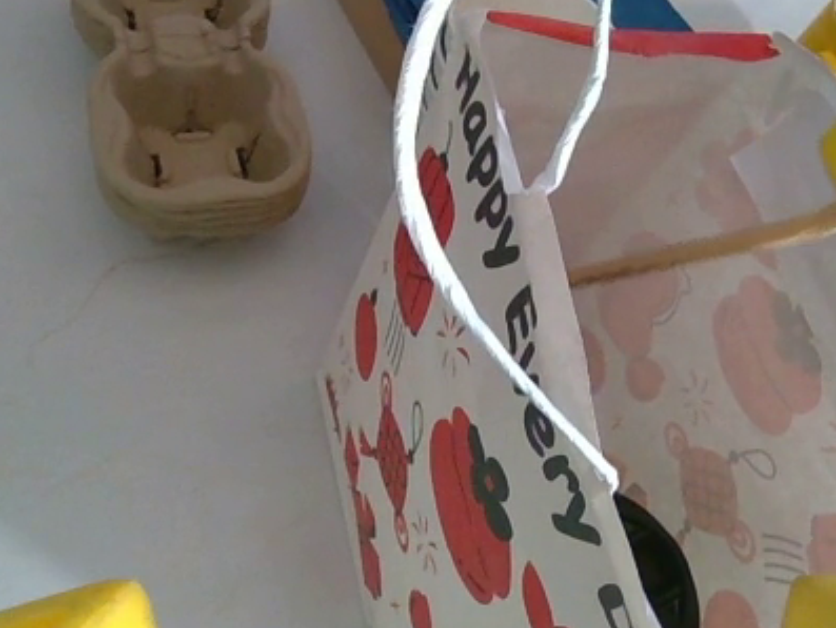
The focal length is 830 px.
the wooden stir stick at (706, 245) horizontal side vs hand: Right.
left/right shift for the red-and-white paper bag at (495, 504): Right by 9 millimeters.
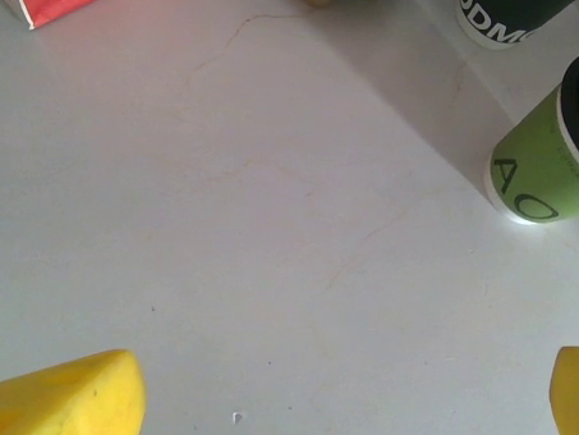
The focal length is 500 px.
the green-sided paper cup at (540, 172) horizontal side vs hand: Right.
